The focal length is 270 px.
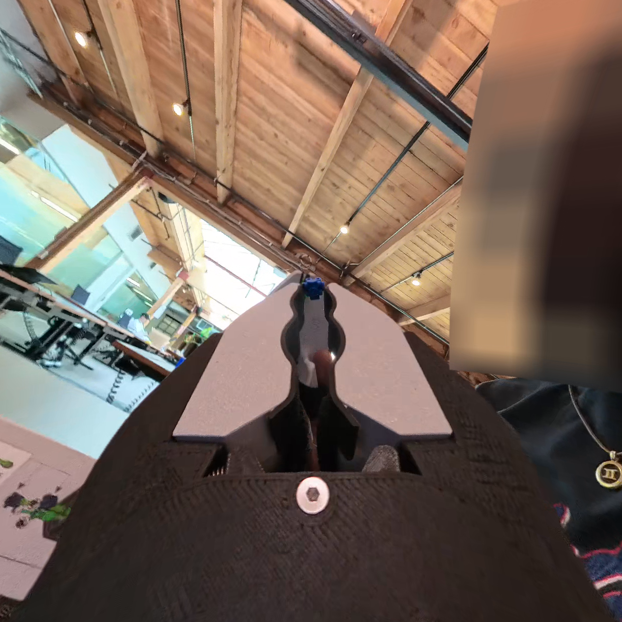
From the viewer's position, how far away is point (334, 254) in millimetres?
4474

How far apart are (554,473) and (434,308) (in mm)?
4277

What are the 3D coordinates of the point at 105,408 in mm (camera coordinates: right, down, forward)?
(-410, 193, 555)

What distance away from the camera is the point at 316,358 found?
0.171 m

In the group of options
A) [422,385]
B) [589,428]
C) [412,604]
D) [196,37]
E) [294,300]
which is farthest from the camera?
[196,37]

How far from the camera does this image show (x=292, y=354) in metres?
0.104

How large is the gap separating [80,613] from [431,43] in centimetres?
282.3

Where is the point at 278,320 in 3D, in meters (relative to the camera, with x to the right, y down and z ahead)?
(-0.012, 0.003, 0.101)

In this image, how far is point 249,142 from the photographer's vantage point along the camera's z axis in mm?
3443

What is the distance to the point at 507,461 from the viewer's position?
58 millimetres

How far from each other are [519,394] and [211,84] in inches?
157.34

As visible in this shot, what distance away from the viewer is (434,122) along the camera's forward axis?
1894 millimetres

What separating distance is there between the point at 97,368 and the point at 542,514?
5.845 meters

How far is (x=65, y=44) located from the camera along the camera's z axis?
11.463 ft

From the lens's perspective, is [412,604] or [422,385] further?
[422,385]

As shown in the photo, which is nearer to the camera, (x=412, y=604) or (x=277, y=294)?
(x=412, y=604)

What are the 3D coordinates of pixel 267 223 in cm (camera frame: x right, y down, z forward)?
(-74.0, -148.9, 464.7)

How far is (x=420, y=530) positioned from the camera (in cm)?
4.5

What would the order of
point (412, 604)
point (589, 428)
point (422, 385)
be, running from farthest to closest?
point (589, 428) > point (422, 385) > point (412, 604)

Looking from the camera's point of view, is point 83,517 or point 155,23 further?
point 155,23

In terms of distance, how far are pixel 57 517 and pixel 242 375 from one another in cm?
15.5

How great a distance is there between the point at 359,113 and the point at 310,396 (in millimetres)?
3046

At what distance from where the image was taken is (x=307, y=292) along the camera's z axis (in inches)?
5.61
